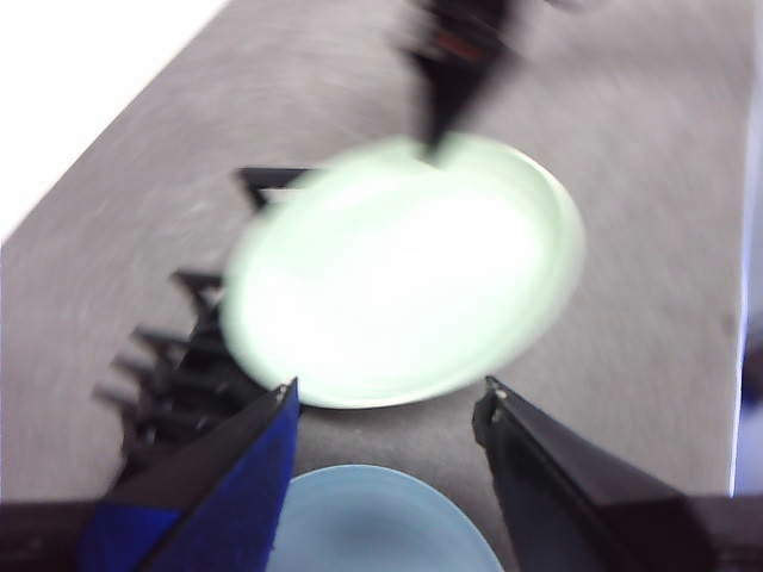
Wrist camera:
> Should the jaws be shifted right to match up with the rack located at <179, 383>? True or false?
false
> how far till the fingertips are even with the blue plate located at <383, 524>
13.5 centimetres
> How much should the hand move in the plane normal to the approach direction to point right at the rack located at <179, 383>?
13.4 centimetres to the left; 10.7 centimetres down
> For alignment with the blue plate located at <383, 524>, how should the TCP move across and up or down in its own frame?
0.4 centimetres to the left; 17.1 centimetres down
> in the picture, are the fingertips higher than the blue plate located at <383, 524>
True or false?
true
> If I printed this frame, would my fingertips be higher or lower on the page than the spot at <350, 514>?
higher
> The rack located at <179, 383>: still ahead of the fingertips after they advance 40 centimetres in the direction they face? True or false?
false
